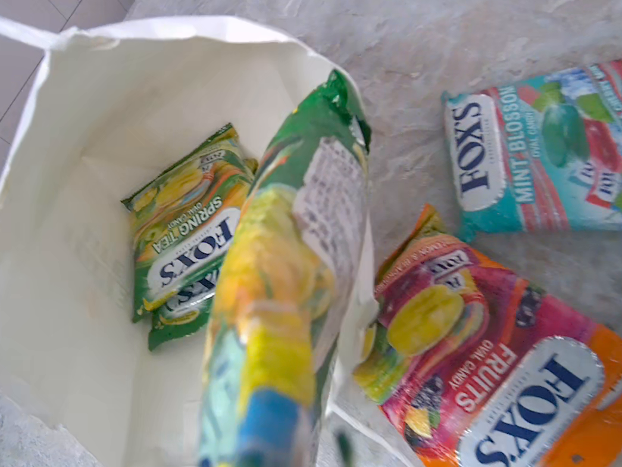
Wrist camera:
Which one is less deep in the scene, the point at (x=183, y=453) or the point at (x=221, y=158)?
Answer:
the point at (x=183, y=453)
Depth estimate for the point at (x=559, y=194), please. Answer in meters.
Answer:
about 0.285 m
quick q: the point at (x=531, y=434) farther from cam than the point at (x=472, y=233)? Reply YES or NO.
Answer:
NO
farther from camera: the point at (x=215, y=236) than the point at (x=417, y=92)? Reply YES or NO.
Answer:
NO
